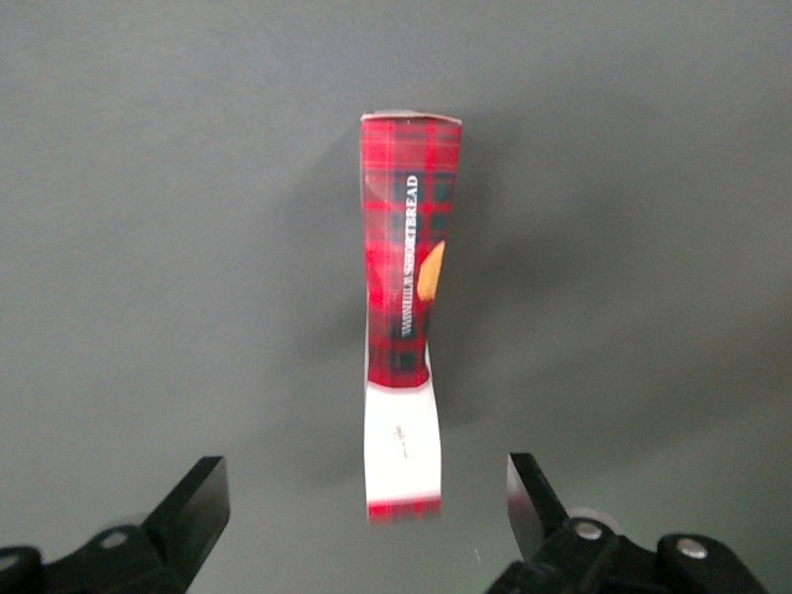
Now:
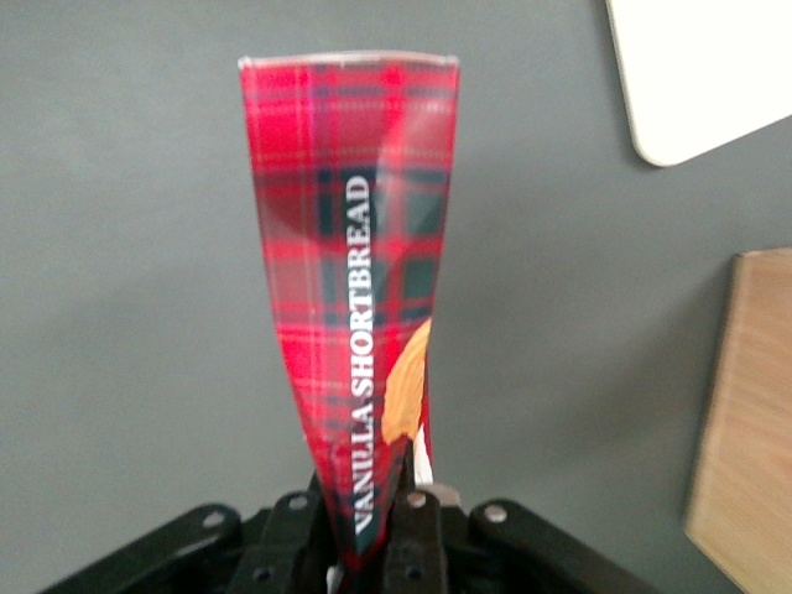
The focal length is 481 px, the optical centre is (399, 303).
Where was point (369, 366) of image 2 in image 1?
moved
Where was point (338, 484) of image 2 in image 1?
on the gripper
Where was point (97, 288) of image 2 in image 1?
[83, 249]
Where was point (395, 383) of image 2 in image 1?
moved
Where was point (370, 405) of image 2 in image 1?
moved
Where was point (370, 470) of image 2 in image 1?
moved
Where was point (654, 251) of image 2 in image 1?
out of view
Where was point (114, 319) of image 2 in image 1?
[113, 289]
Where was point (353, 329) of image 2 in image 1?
moved
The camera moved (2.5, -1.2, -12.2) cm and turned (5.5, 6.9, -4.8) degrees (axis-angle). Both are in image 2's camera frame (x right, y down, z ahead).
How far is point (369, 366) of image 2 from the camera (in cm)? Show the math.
In image 1: it moved, so can't triangulate
Depth ≈ 10.1 cm
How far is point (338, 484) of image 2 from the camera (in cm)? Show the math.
In image 1: it moves with the camera, so can't triangulate
Depth ≈ 10.9 cm
